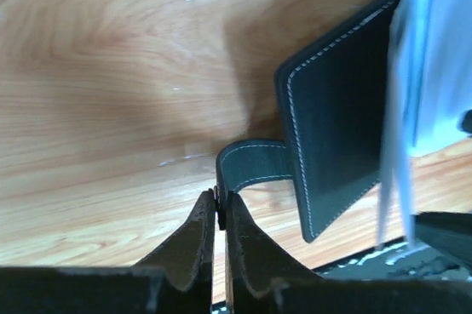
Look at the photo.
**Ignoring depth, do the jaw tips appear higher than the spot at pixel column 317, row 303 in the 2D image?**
Yes.

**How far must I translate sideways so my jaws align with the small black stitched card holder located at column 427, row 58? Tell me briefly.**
About 8.8 cm right.

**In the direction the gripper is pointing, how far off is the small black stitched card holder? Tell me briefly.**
The small black stitched card holder: 5.1 cm.

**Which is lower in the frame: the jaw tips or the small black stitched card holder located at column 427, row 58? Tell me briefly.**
In the frame, the jaw tips appear lower than the small black stitched card holder located at column 427, row 58.

